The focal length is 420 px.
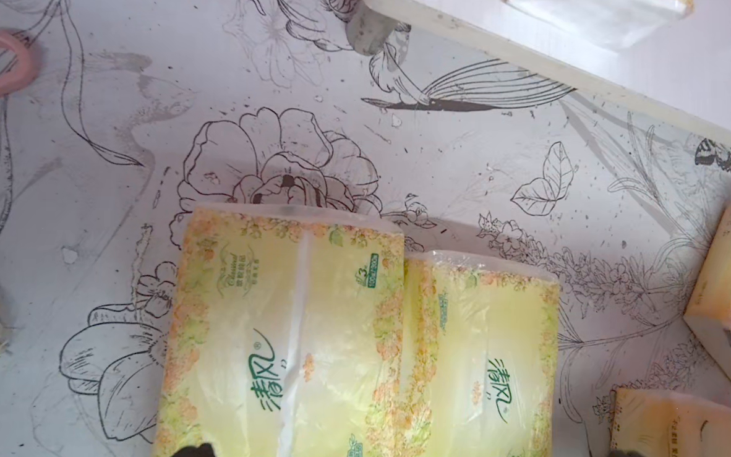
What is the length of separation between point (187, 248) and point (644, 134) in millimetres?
346

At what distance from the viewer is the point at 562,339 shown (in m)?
0.274

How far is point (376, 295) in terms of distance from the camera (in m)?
0.192

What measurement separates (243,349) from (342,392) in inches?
1.79

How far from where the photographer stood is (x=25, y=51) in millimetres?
192

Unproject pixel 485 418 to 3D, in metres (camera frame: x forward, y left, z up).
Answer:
(0.201, -0.061, -0.090)

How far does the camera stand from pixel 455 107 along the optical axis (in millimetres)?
268

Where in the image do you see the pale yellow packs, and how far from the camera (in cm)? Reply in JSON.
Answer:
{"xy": [282, 363], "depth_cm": 17.7}

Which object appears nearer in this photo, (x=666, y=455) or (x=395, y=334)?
(x=395, y=334)

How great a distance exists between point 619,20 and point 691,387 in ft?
0.927

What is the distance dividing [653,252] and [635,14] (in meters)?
0.192

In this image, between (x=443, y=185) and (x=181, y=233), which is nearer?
(x=181, y=233)

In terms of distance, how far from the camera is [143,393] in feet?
0.647

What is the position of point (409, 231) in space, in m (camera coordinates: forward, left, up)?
(0.247, -0.027, -0.002)

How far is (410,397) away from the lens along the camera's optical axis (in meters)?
0.195

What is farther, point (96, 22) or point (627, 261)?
point (627, 261)

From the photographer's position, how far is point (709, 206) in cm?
34.3

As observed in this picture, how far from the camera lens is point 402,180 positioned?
0.818ft
